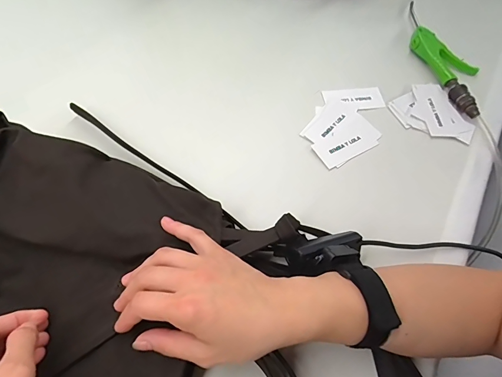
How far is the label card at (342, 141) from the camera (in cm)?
43.8
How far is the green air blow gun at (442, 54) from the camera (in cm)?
54.1
